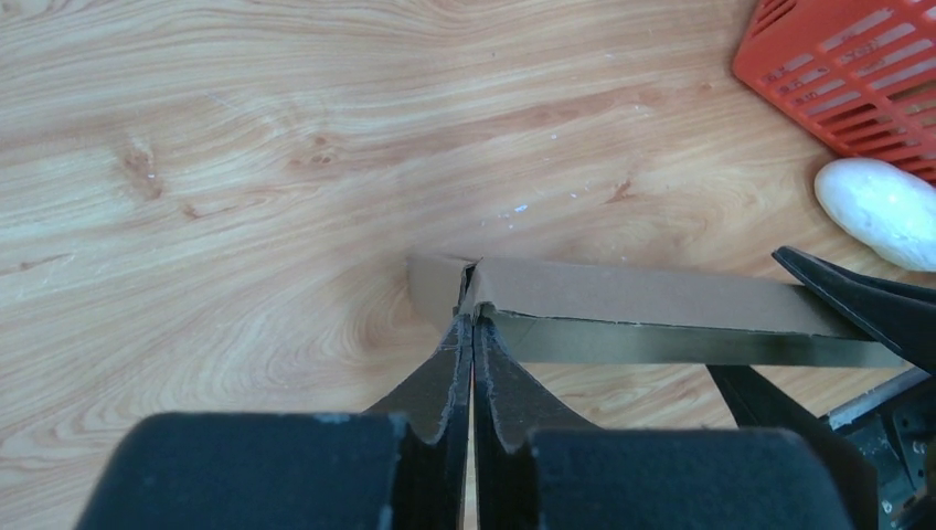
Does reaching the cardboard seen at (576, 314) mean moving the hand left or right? Right.
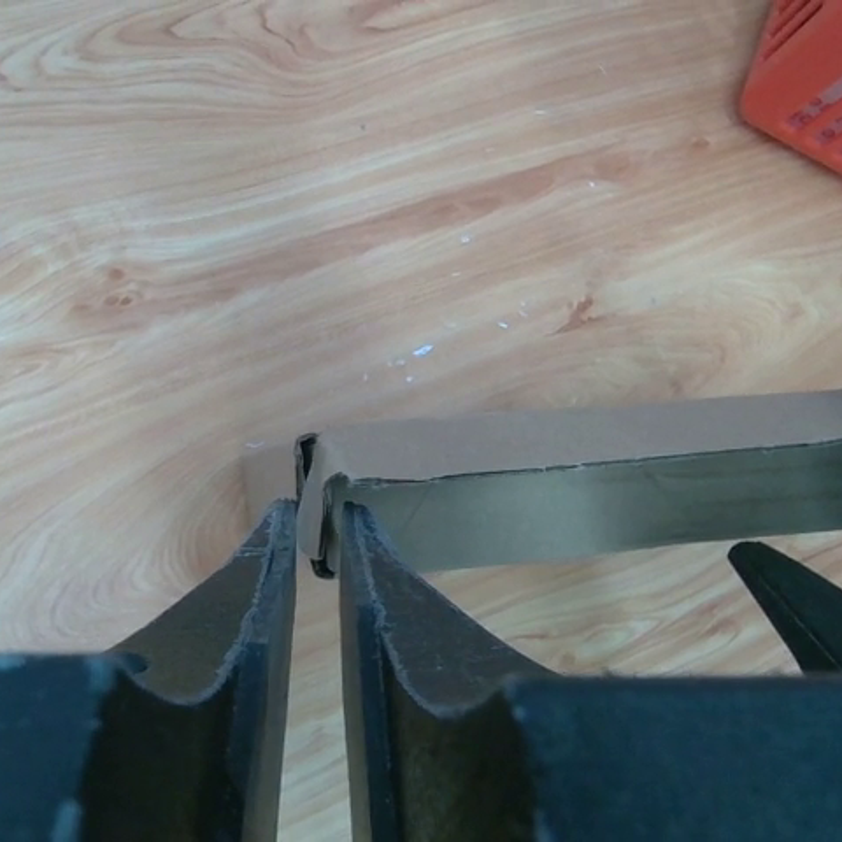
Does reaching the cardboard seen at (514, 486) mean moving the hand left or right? Right.
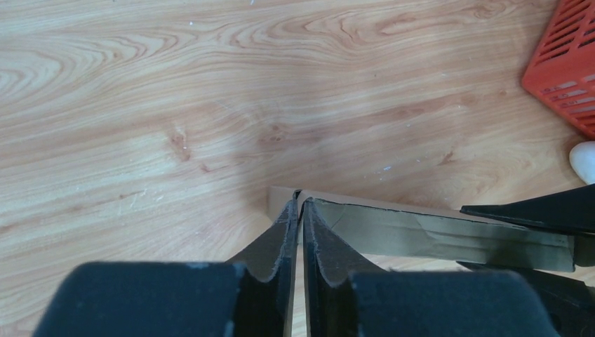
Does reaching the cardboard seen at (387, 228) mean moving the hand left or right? Right.
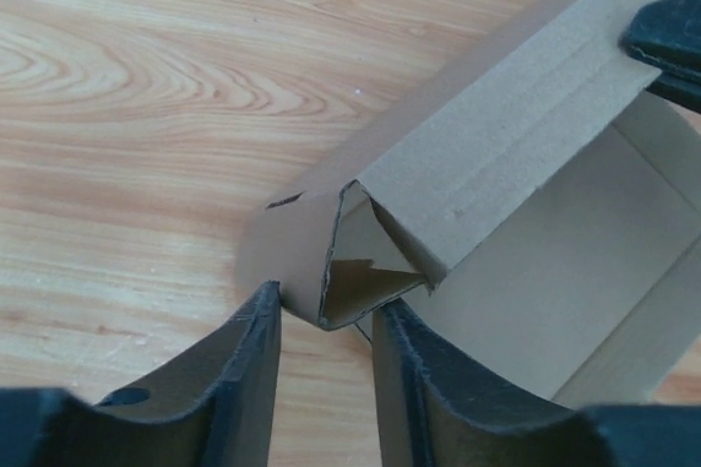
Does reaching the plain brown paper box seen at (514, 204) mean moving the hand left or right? Right.
